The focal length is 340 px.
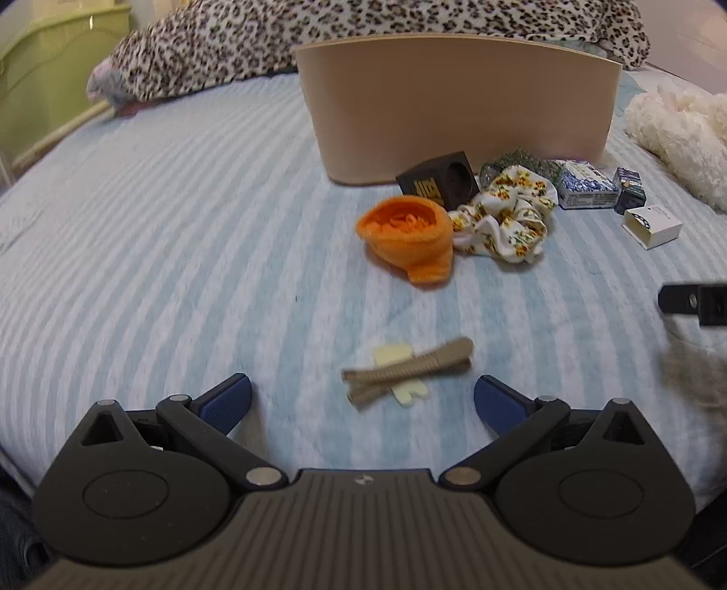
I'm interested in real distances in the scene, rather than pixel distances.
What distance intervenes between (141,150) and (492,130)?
481 millimetres

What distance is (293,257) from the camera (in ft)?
0.655

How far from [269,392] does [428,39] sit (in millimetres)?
222

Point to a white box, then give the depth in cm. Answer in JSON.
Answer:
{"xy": [652, 226], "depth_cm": 18.2}

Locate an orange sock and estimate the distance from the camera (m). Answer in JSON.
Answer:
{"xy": [406, 238], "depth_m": 0.160}

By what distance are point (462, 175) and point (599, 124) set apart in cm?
16.7

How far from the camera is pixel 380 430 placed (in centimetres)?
13.2

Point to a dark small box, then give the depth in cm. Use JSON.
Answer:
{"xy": [629, 190], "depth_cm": 20.5}

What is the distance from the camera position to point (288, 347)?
157 mm

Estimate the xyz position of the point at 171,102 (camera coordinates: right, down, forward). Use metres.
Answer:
(-0.490, -0.487, 0.654)

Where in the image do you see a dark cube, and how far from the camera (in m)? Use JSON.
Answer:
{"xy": [438, 181], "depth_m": 0.191}

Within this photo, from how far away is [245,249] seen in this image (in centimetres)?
21.0

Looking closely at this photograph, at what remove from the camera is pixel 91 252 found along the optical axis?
0.232 m

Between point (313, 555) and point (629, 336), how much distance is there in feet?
0.611

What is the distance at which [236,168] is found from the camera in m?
0.300

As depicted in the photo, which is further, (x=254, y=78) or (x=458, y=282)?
(x=254, y=78)

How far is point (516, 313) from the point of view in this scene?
16.1 centimetres

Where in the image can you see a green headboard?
(40,78)

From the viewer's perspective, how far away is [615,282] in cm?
16.9

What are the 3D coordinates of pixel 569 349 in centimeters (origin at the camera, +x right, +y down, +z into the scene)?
(10.1, 2.7, 14.5)

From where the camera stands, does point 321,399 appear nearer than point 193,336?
Yes

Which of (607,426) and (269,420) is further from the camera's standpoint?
(269,420)

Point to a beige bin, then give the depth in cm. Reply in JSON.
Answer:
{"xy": [458, 104], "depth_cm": 20.4}
